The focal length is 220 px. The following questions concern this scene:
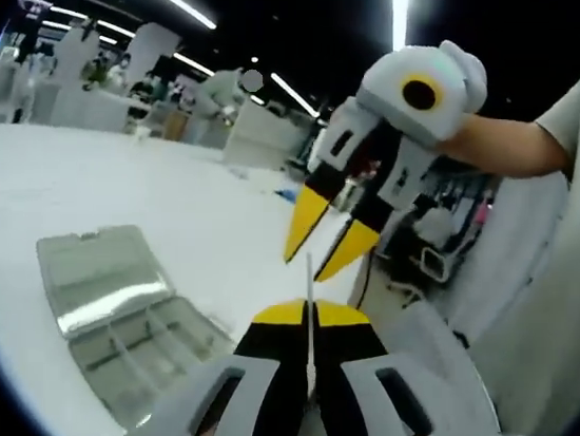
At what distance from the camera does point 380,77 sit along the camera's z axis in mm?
116

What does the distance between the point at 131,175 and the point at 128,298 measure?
1.627 feet

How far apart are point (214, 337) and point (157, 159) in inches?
31.31

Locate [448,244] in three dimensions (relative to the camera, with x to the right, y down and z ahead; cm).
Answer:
(201.3, 37.1, 233.0)

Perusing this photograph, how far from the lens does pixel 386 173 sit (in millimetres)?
145

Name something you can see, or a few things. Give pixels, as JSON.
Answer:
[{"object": "thin clear divider", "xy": [308, 287]}]

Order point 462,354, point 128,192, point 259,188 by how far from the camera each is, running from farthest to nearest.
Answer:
point 259,188
point 128,192
point 462,354

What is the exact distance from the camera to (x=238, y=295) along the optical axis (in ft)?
1.174

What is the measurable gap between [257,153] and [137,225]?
1129 millimetres

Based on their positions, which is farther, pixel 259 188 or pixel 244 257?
pixel 259 188

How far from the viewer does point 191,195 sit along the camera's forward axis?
627mm

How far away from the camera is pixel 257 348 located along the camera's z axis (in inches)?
2.70

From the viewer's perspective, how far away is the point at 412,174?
14.3 cm

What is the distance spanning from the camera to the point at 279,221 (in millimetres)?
777

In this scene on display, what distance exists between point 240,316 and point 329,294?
8.99 inches

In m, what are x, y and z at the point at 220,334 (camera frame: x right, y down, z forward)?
(-0.078, 0.129, 0.217)

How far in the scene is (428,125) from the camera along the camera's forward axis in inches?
4.76

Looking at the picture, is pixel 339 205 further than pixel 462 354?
Yes
